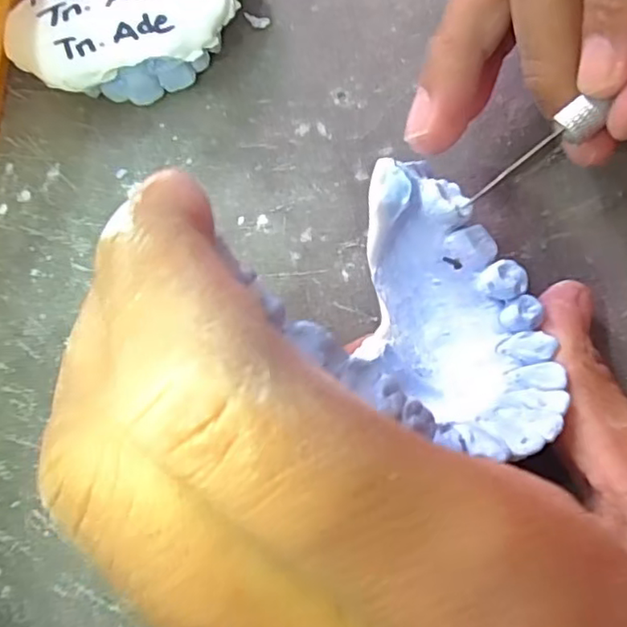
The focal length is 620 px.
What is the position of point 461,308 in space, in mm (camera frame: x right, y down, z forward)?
(33, -1, 132)

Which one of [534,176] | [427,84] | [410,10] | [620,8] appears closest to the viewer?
[620,8]

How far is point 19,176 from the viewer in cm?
17.8

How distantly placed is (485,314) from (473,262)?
0.011m

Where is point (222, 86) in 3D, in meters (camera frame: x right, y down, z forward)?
(-0.026, -0.066, 0.177)

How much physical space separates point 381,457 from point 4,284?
13.7 centimetres

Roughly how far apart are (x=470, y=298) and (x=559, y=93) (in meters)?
0.047

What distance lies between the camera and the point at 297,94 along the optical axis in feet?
0.567

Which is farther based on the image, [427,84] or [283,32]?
[283,32]

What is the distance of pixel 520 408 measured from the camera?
0.114 meters

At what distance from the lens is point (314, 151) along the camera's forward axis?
0.167m

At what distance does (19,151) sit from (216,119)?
0.056m

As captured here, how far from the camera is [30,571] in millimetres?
148

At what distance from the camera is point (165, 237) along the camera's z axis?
0.077 m

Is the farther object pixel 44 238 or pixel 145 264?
pixel 44 238

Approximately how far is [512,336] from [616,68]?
56mm

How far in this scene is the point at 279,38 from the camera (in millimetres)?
179

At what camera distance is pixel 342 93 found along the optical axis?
0.559ft

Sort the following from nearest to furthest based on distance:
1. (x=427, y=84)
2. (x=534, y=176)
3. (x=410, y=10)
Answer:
(x=427, y=84)
(x=534, y=176)
(x=410, y=10)

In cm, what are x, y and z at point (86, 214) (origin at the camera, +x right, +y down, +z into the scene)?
(-5.9, -2.7, 17.2)

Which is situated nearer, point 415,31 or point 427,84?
point 427,84

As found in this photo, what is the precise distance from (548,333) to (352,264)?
0.053 m

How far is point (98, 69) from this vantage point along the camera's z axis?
16.3cm
